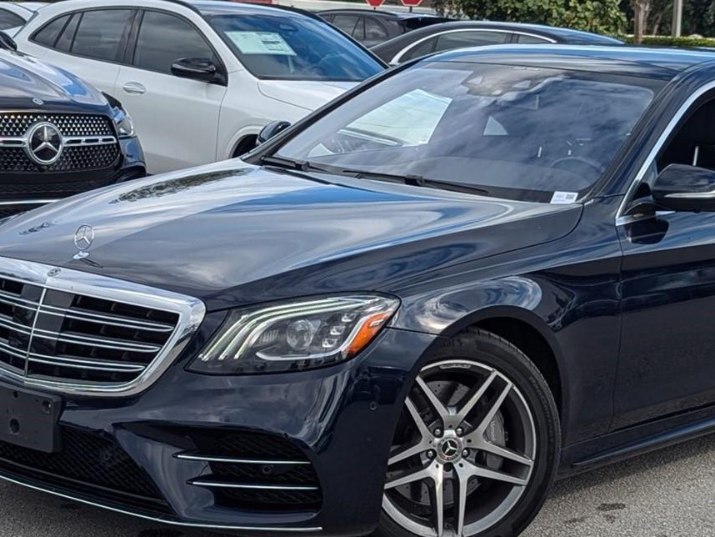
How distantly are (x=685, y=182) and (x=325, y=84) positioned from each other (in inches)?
258

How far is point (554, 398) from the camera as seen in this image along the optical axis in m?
5.12

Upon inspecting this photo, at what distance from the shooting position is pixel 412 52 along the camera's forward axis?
15463mm

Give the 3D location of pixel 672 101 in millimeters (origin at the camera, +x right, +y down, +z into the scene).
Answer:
(1134, -604, 5782)

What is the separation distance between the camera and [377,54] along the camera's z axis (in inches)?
633

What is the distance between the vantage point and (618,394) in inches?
210

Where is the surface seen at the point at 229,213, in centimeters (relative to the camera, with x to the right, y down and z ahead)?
(-41, -18, 530)

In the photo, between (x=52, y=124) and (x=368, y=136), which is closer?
(x=368, y=136)

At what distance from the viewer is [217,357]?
4562mm

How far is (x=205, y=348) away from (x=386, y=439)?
0.57 metres

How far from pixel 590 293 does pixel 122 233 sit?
1.49 m

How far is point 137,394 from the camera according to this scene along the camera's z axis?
4600 millimetres

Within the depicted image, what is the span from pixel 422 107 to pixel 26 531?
223cm

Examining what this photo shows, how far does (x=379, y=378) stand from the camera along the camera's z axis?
458 centimetres

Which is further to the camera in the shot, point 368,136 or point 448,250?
point 368,136

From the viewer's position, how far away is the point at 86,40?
12.7 metres

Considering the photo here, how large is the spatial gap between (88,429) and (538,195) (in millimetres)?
1736

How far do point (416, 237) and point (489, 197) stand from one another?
57 centimetres

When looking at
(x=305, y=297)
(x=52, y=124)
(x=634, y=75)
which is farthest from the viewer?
(x=52, y=124)

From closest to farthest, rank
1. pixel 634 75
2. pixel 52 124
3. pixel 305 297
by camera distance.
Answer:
pixel 305 297 < pixel 634 75 < pixel 52 124

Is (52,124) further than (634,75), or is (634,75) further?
(52,124)

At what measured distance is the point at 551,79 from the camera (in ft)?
19.8

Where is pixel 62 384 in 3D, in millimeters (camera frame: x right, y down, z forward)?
(-848, 337, 4740)
